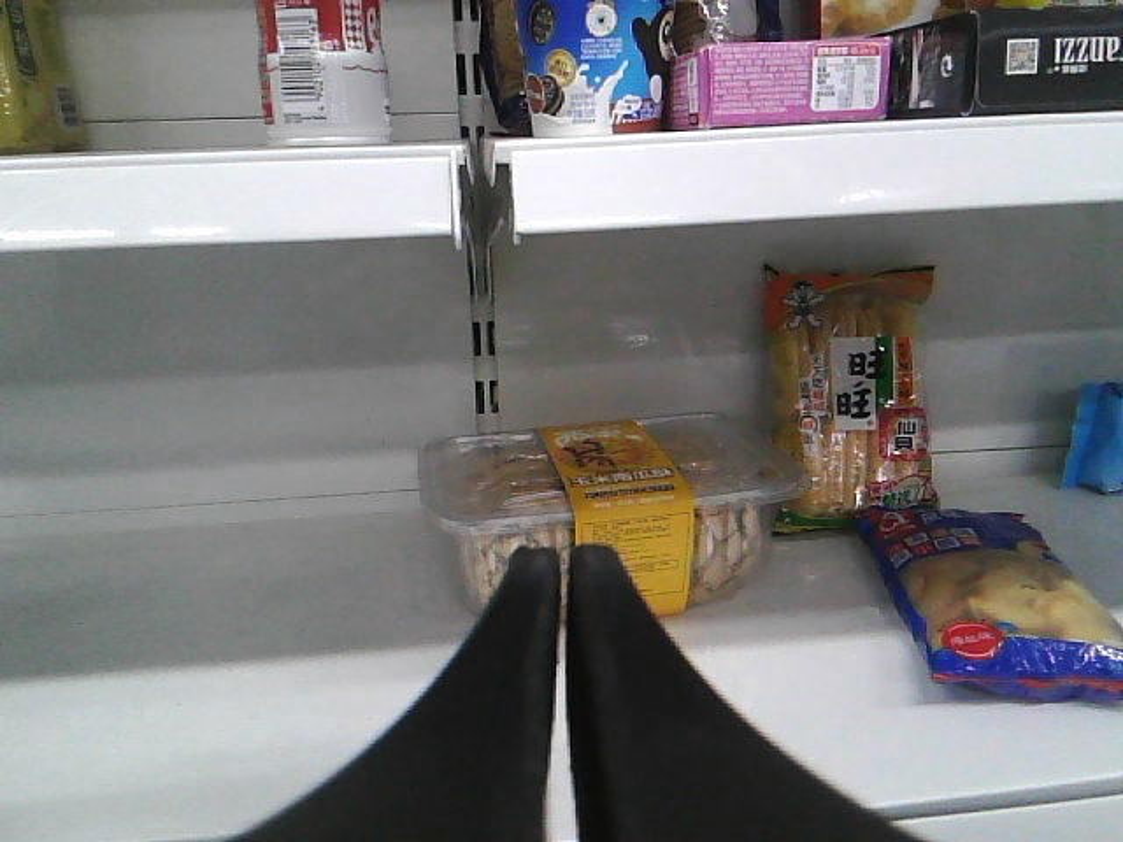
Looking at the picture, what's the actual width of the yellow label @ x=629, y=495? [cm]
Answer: approx. 7.3 cm
